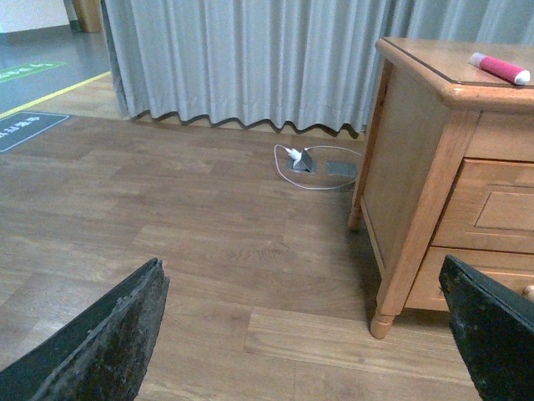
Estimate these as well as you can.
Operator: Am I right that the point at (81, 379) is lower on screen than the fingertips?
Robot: Yes.
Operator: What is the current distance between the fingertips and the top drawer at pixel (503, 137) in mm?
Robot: 439 millimeters.
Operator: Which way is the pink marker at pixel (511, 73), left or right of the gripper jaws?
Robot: Right.
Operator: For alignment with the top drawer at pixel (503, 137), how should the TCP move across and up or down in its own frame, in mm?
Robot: 289 millimeters right; 67 millimeters down.
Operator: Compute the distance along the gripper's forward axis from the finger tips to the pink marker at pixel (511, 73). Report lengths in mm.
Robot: 332 millimeters.
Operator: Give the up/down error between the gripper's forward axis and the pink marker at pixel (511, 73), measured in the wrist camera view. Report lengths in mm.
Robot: 7 millimeters up.
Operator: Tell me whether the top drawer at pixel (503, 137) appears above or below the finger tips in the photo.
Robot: Above.
